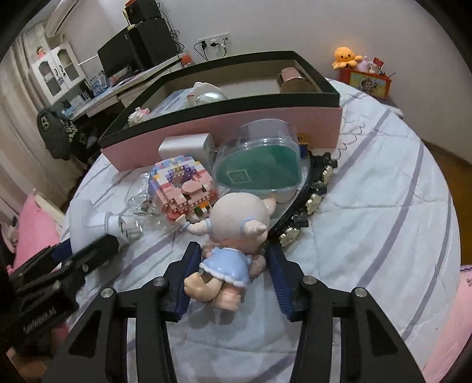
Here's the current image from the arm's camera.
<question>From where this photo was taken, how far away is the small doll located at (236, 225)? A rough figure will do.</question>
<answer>The depth is 10 cm.</answer>
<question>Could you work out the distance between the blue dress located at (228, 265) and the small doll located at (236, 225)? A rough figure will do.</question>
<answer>I'd say 2 cm.</answer>
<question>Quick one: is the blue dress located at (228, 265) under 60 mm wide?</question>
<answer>Yes</answer>
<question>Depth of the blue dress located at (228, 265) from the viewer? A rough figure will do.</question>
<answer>10 cm, roughly.</answer>
